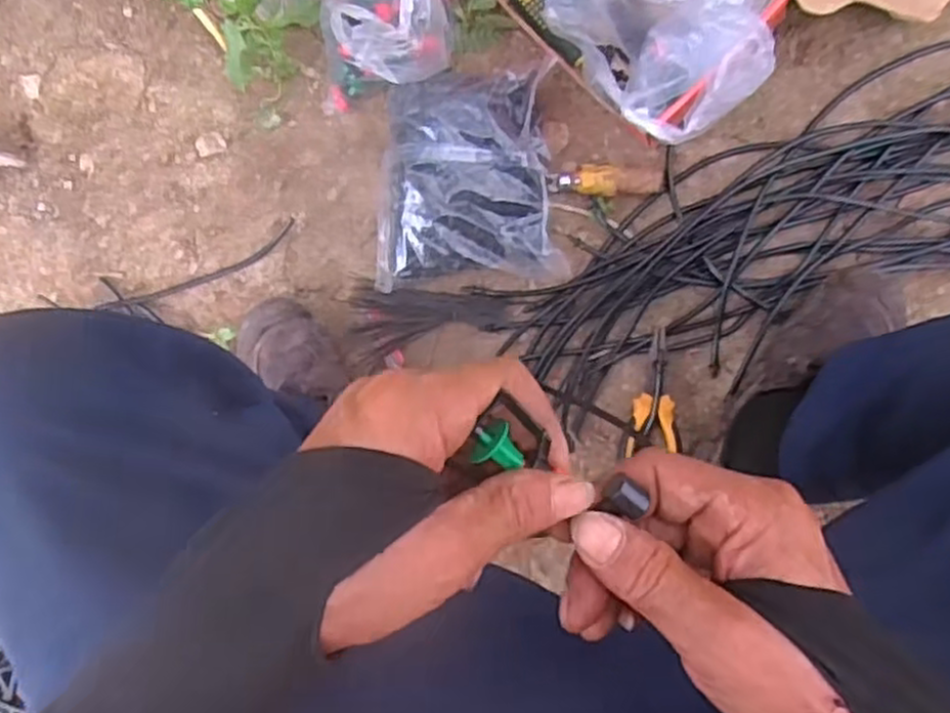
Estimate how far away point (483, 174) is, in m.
0.722
